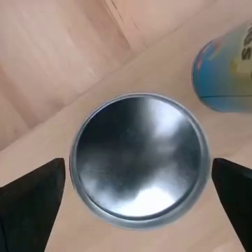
From where the picture was taken, point <43, 176> is about 8.2 cm away.
Along the camera's viewing axis, point <250, 14> is 19.7 cm out.
The 3D distance between point <155, 66> and point <250, 14> comes to 9.3 cm.
Measured point to point, point <96, 96> and point <43, 176> are 12.6 cm apart.
Along the camera's viewing axis, point <96, 96> is 19.9 cm out.
The distance between the lens and point <39, 165> is 20.3 cm.
